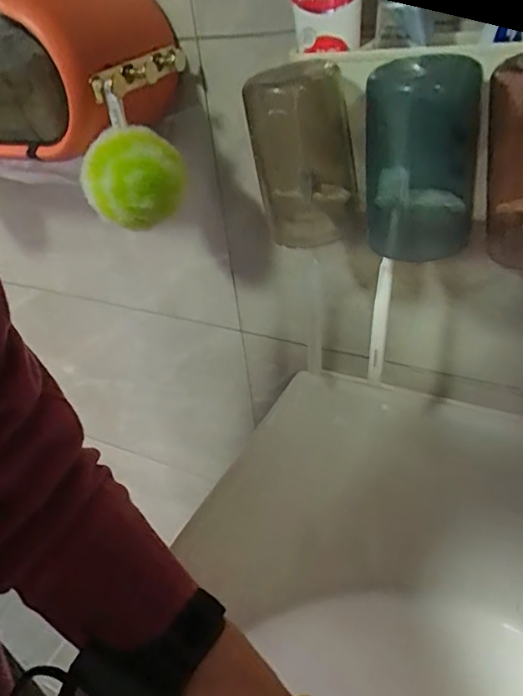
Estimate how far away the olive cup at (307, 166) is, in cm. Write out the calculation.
Endpoints: (287, 63), (321, 246)
Actual size ≈ 13.3 cm
Size in pixels = √((321 - 287)² + (246 - 63)²) = 186 px
Focal length ≈ 550 px
Depth = focal length · actual size / size in pixels = 550 · 13.3 / 186 = 39.3 cm
